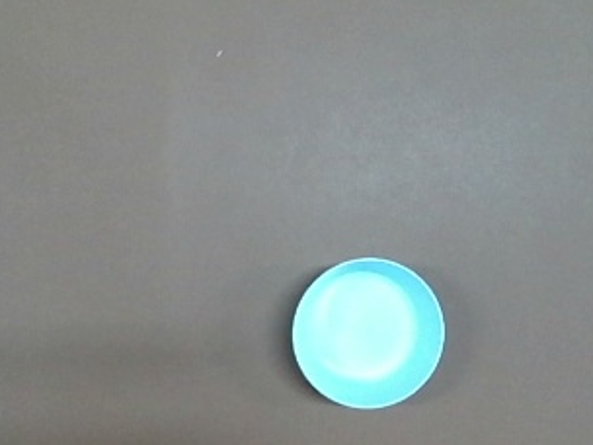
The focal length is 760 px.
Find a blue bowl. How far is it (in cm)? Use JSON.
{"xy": [371, 328], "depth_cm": 63.4}
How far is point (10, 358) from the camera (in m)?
0.64
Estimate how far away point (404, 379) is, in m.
0.62
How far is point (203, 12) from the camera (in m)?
0.61
